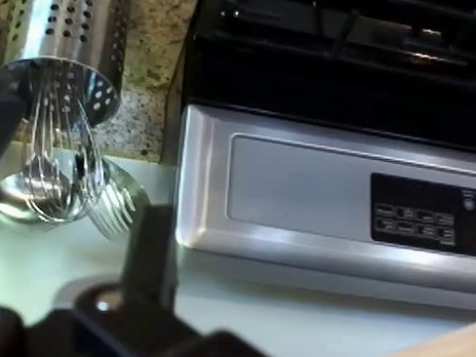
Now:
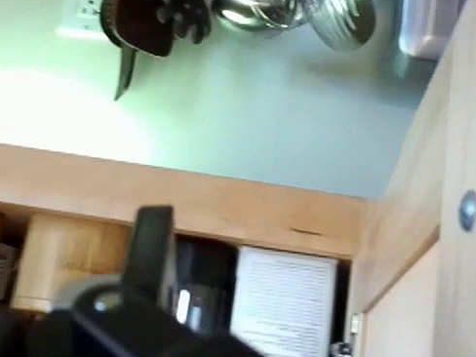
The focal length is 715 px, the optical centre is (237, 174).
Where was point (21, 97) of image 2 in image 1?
out of view
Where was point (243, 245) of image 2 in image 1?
out of view
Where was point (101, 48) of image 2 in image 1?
out of view
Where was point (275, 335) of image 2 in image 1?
out of view
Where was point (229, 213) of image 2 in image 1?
out of view
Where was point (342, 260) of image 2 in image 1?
out of view
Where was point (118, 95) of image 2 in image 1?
out of view
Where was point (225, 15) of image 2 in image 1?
out of view
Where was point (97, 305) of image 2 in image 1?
on the gripper
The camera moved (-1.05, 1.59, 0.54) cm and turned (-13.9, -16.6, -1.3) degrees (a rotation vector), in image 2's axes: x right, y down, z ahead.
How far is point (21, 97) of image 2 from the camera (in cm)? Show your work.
Same point in image 1: out of view, so can't triangulate
Depth by eye: about 83.7 cm
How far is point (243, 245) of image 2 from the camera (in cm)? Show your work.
Same point in image 1: out of view, so can't triangulate
Depth by eye: about 50.3 cm
